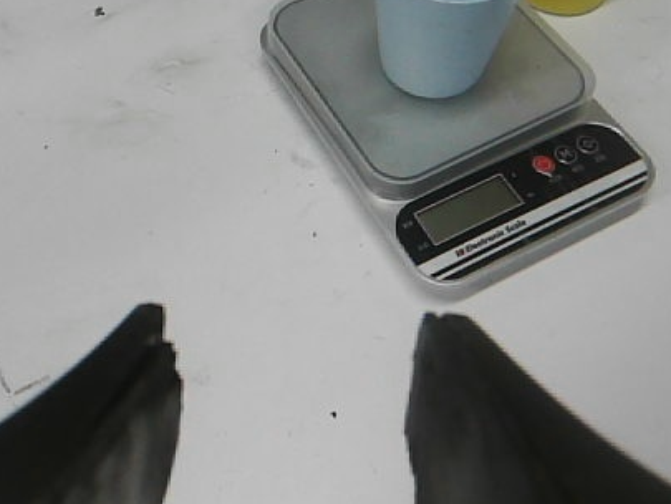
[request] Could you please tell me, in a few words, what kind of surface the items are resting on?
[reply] A white, slightly marked surface
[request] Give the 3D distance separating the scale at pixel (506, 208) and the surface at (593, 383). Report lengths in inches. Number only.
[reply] 3.7
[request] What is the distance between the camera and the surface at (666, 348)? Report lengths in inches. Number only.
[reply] 16.0
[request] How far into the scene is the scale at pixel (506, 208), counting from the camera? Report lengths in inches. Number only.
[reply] 16.5
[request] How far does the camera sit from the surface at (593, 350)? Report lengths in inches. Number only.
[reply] 15.9
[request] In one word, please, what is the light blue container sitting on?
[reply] Scale
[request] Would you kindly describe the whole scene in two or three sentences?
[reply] A grey electronic scale with a blank display sits on a white surface, with a light blue cup-like container on top of it. Part of a yellow object shows at the top edge. Two dark gripper fingers reach in from the bottom of the view.
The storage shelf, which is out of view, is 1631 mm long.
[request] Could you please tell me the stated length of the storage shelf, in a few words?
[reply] 1631 mm
